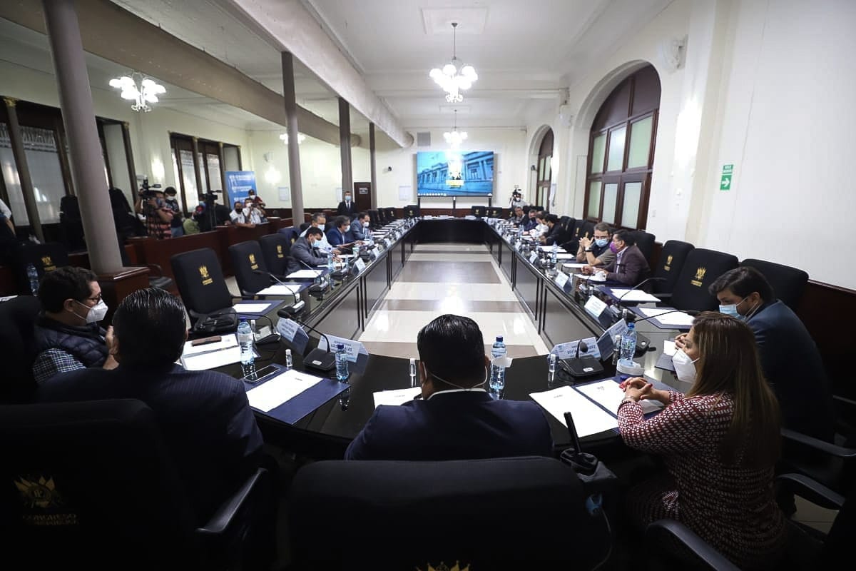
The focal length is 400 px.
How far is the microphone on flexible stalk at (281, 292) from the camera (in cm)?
246.9
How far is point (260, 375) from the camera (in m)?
1.620
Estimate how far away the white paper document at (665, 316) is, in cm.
231.3
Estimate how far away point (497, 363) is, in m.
1.558
